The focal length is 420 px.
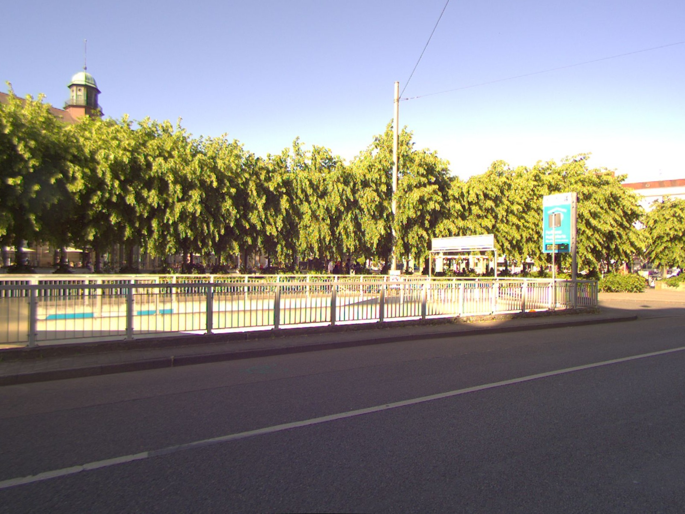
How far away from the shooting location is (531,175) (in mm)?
24879

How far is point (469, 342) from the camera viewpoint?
841cm

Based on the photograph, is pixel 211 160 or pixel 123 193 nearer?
pixel 123 193

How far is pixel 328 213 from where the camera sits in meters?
21.9

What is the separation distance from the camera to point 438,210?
23.0m

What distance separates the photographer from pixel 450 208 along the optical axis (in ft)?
76.7

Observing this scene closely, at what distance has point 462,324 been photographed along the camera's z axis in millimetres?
10462

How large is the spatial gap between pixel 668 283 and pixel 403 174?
22262mm

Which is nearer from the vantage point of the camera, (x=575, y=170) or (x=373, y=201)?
(x=373, y=201)

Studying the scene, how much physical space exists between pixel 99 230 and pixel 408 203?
14.2 meters

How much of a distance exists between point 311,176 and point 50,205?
1182 centimetres

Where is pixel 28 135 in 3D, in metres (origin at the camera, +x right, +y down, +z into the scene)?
(-11.28, -4.18, 14.68)

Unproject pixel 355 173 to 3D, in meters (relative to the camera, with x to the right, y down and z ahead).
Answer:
(0.67, -4.02, 21.30)

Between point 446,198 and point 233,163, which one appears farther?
point 446,198

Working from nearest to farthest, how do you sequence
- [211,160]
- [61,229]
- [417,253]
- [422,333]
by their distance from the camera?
[422,333], [61,229], [211,160], [417,253]

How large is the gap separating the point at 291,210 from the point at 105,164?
336 inches

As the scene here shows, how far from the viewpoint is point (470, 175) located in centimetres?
2478

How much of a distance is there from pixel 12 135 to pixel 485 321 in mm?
16613

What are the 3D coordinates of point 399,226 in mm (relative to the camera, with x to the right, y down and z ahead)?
(2933, -1520, 22055)

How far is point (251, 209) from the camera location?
1974 cm

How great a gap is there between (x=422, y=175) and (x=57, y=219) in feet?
54.7

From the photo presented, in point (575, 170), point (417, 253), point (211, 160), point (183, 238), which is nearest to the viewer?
point (211, 160)

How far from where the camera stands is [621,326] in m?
11.5
